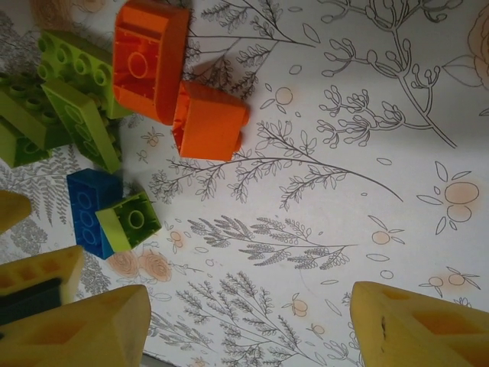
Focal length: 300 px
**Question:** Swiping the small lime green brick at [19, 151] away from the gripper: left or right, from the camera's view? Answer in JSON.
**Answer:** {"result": "left"}

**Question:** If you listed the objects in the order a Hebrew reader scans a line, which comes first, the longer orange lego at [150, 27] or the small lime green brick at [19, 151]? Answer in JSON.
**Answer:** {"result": "the longer orange lego"}

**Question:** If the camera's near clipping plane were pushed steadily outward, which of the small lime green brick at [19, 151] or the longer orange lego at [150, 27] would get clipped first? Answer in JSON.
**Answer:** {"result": "the longer orange lego"}

